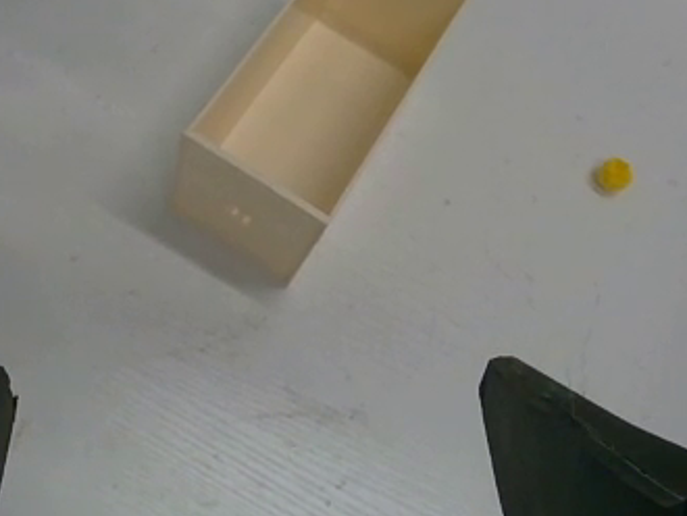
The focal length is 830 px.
the point at (538, 313) depth from viewpoint ... 451 millimeters
depth to the point at (606, 192) ... 499 millimeters
the point at (340, 138) z distance from camera ... 453 millimeters
the point at (538, 313) distance from the point at (332, 292) ... 115 millimeters
closest between the point at (373, 184) and the point at (598, 487) ... The point at (598, 487)
